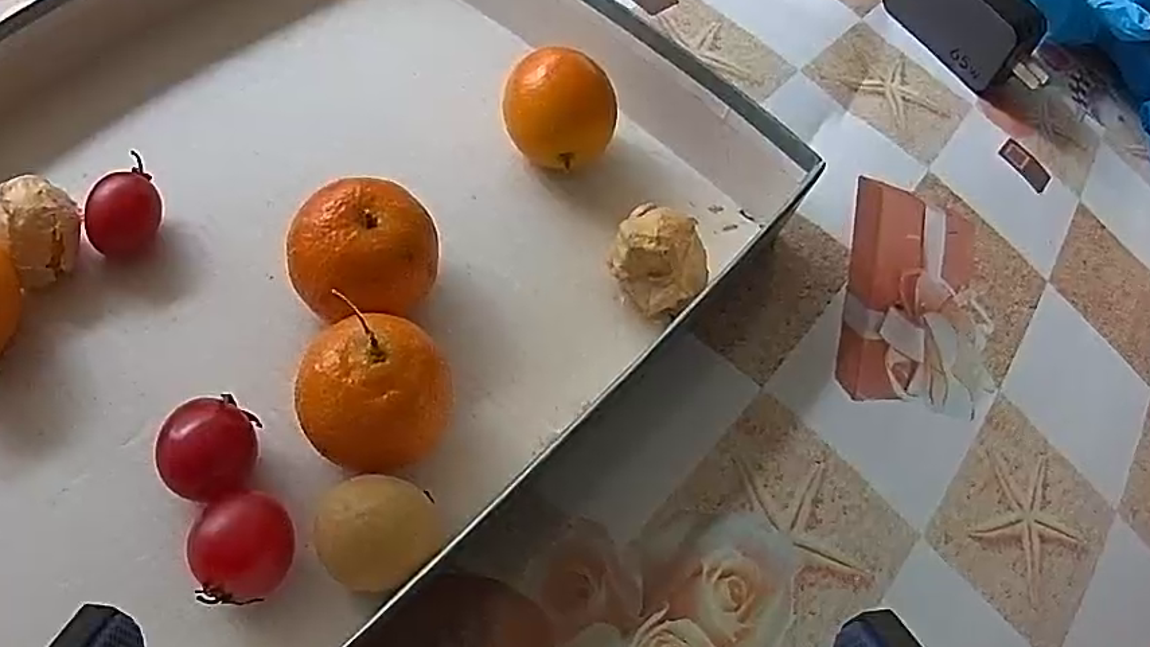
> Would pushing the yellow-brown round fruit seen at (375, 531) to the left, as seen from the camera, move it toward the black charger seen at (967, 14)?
no
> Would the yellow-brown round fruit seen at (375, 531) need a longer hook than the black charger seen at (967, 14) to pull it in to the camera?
no
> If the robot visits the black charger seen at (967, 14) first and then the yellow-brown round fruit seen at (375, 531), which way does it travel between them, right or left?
left
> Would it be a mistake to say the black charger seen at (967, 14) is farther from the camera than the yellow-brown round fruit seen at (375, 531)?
no
